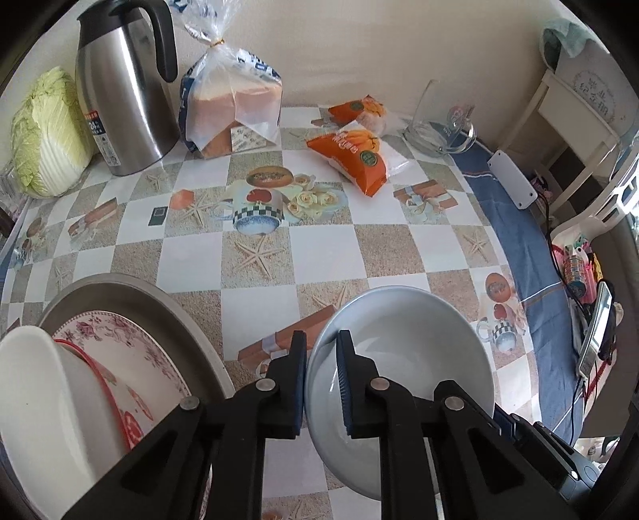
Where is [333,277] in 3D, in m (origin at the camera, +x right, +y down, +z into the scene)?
(0.013, 0.002, 0.218)

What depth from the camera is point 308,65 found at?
28.3 cm

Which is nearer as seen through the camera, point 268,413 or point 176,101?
point 268,413

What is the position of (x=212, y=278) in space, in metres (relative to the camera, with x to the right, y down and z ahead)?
(-0.093, 0.003, 0.201)

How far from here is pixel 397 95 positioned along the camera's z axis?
0.345 meters

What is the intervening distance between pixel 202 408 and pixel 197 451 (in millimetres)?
16

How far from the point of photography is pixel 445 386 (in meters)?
0.120

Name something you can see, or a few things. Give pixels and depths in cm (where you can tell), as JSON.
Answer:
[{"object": "brushed-steel jug", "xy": [119, 92]}, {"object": "tabletop", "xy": [331, 248], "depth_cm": 23.0}, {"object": "glossy pale-blue ceramic bowl", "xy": [403, 352], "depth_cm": 13.8}]

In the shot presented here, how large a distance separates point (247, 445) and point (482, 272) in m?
0.294

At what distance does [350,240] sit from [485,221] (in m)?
0.215

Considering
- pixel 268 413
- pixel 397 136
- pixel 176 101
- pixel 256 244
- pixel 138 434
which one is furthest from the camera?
pixel 397 136

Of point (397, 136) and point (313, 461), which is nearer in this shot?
point (313, 461)

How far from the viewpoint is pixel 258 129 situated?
0.241m

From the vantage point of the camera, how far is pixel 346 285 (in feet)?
0.709

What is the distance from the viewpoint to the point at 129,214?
214 millimetres

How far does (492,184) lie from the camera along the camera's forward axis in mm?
328

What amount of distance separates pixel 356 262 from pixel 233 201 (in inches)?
5.52

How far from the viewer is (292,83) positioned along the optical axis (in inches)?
12.18
